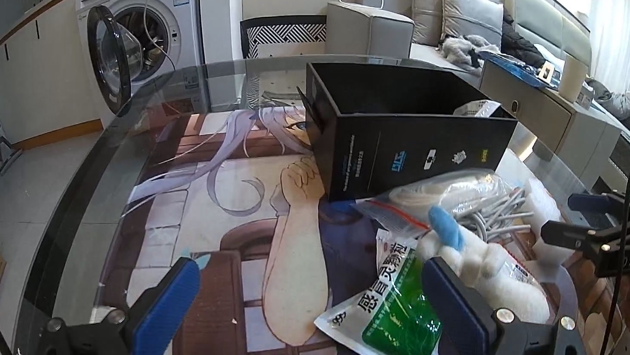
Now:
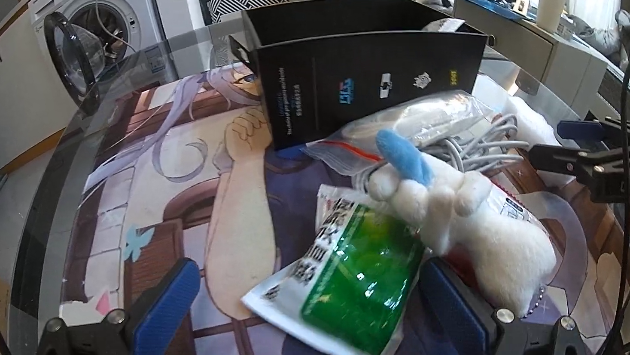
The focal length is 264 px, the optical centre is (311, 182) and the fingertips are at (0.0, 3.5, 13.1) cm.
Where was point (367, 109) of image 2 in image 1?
[411, 178]
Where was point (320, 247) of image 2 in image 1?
[382, 282]
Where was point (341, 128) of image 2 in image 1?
[387, 191]
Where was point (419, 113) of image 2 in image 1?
[457, 190]
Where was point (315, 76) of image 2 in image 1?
[378, 146]
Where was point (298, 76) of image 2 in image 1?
[364, 144]
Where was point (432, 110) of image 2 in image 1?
[467, 188]
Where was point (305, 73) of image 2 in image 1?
[370, 143]
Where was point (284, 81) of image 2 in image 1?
[352, 147]
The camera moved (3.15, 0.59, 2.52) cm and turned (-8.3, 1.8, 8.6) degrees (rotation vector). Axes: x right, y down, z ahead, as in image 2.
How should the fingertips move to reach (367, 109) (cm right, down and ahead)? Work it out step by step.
Same point in image 1: (411, 178)
Lens distortion: too large to triangulate
Depth ~ 17.5 cm
Right of the camera ~ 3.9 cm
Down from the camera ~ -5.0 cm
From the fingertips = (right, down, depth) - fingertips = (3.9, -5.0, 17.5) - (0.0, 3.5, 13.1) = (3.9, -8.5, 4.4) cm
Between the fingers? no
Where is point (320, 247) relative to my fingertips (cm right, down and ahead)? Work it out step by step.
Same point in image 1: (382, 282)
Lens distortion: too large to triangulate
Depth ~ 10.7 cm
Right of the camera = (x - centre x) * depth / focal length = (320 - 311) * 10.7 / 264 = 0.4 cm
Down from the camera = (y - centre y) * depth / focal length = (247 - 182) * 10.7 / 264 = 2.6 cm
From the fingertips = (right, down, depth) - fingertips = (0.4, 2.6, 10.7) - (0.0, 3.5, 13.1) = (0.4, -0.9, -2.4) cm
Between the fingers? maybe
